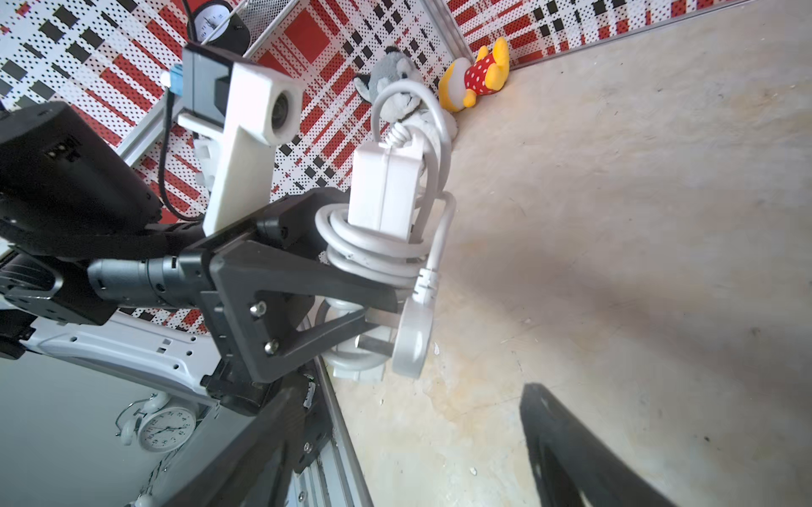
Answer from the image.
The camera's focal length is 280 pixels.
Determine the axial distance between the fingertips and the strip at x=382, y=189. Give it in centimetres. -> 6.4 centimetres.
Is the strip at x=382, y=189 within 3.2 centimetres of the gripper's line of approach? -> Nope.
